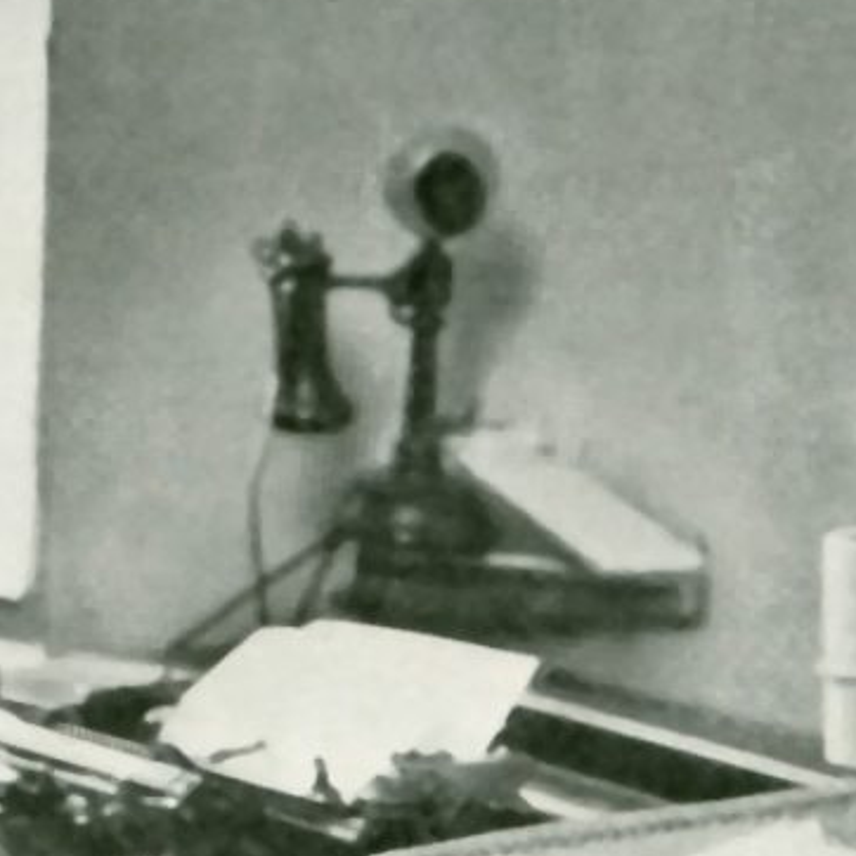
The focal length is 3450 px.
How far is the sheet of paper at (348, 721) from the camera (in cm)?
251.2
